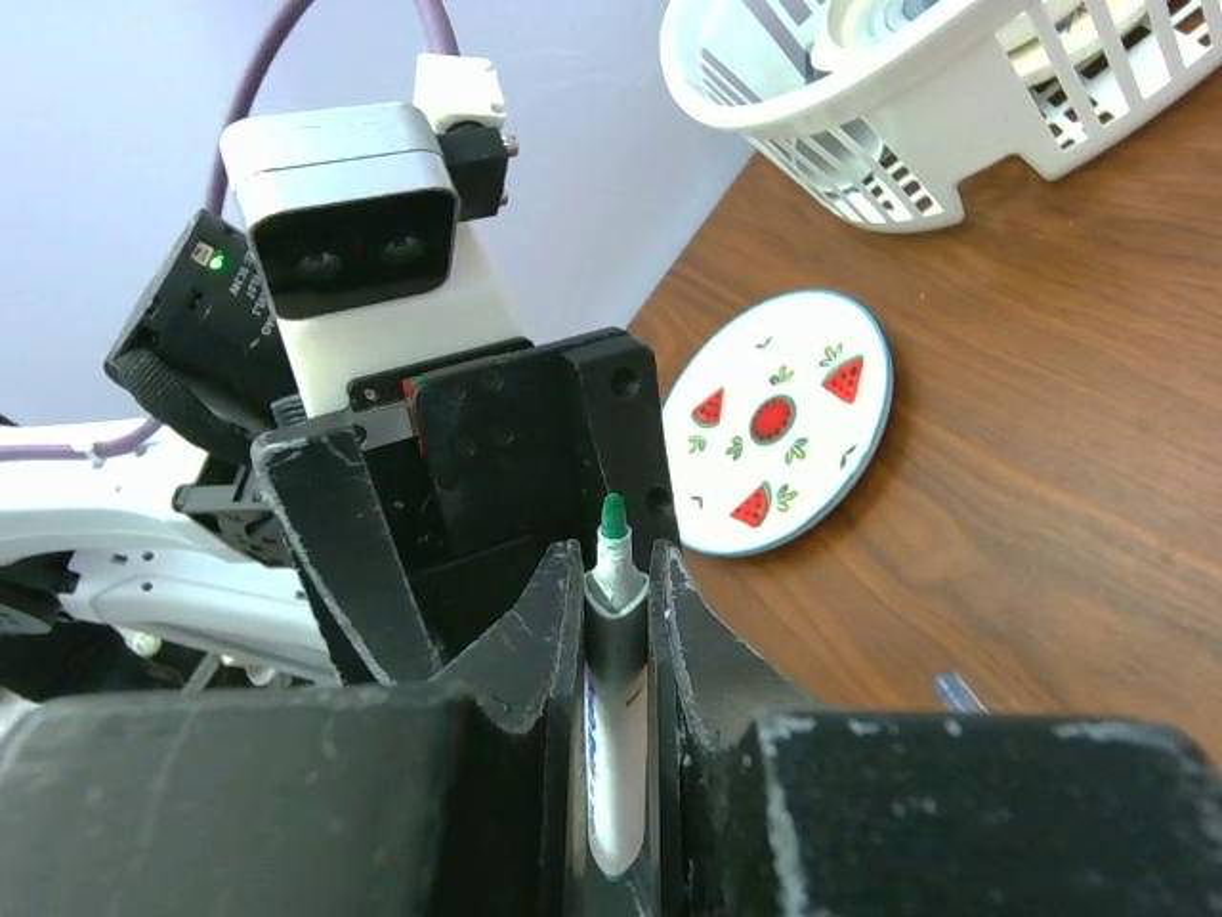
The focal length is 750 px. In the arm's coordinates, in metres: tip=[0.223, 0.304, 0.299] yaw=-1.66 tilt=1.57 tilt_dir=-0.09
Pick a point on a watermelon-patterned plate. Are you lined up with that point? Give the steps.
Watermelon-patterned plate: pixel (783, 421)
Where the gripper would land if lowered straight down: (1118, 826)
Error right in the picture ≈ -0.104 m
Error up in the picture ≈ 0.281 m
Picture right, in the arm's axes = (cos(yaw), sin(yaw)) = (cos(-1.66), sin(-1.66)) = (-0.089, -0.996)
Picture up, in the arm's axes = (-sin(yaw), cos(yaw)) = (0.996, -0.089)
Move = error right * picture right + error up * picture up = -0.104 * (-0.089, -0.996) + 0.281 * (0.996, -0.089) = (0.289, 0.079) m
New position = tip + move = (0.223, 0.304) + (0.289, 0.079) = (0.512, 0.383) m
Distance to move = sqrt(0.289^2 + 0.079^2) = 0.300 m
Lined up (within 0.02 m)? 0.300 >= 0.02, so no
